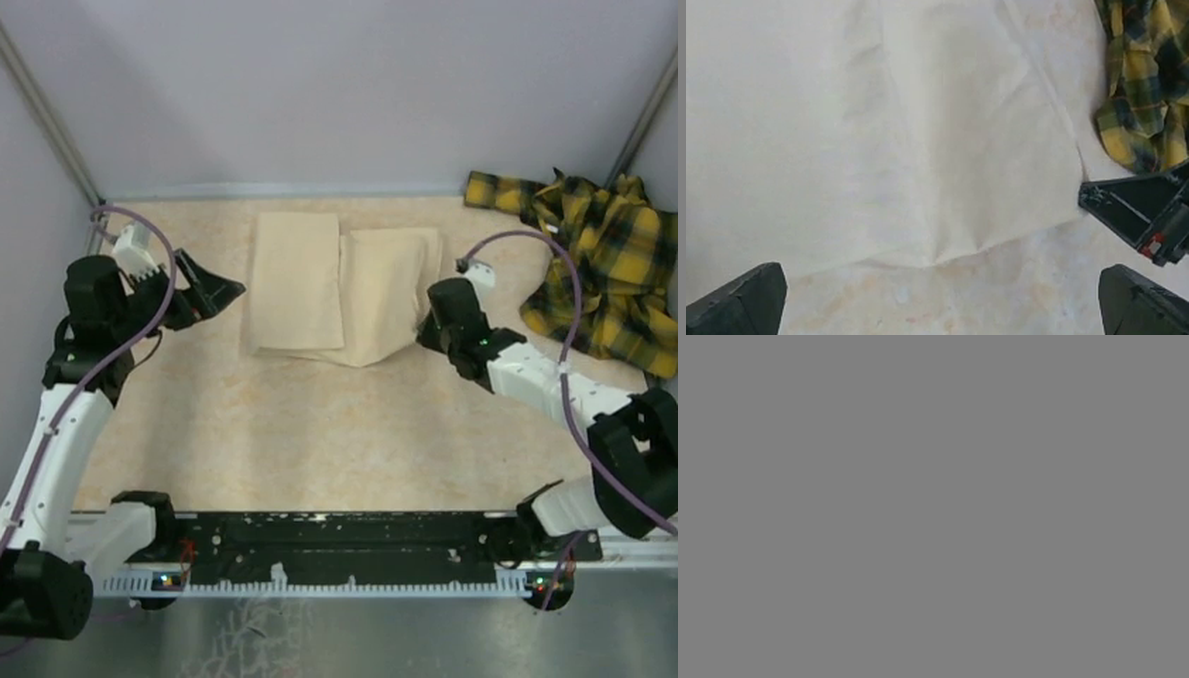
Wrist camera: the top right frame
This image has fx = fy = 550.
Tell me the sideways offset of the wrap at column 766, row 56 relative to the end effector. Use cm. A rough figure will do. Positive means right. -11
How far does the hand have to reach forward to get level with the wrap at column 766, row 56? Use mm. 206
